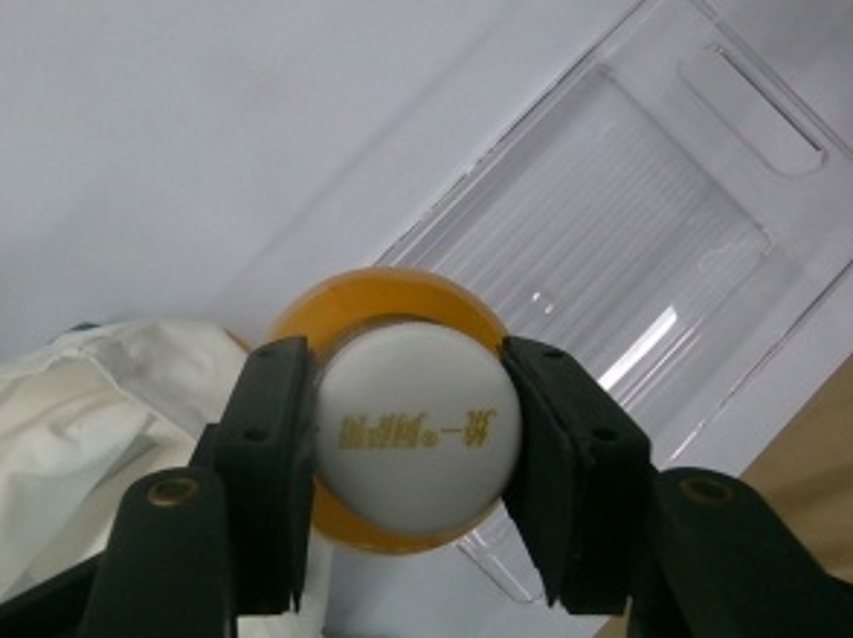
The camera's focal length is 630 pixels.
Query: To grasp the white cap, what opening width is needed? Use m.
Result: 0.029 metres
